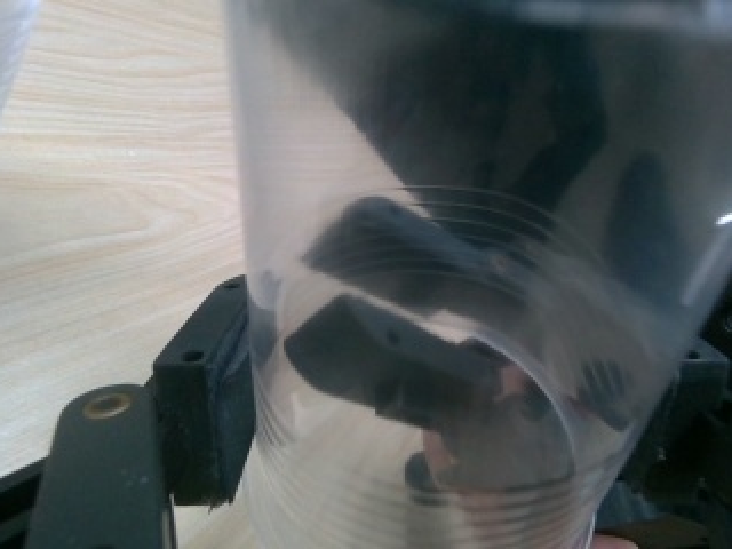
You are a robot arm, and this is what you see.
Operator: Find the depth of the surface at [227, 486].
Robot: 7.5 cm.
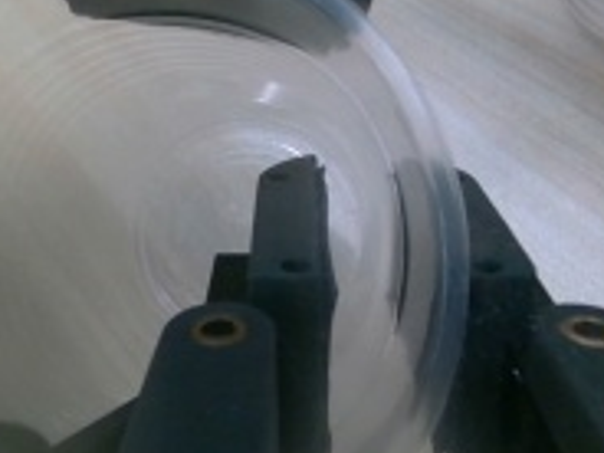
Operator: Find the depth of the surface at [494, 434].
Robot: 8.2 cm.
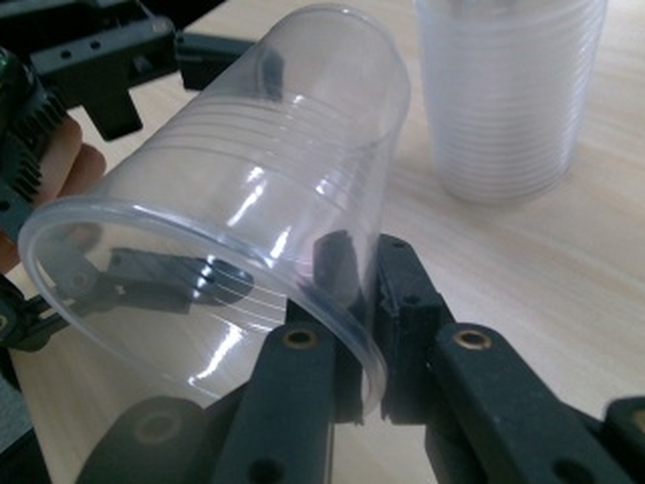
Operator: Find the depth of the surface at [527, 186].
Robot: 20.8 cm.
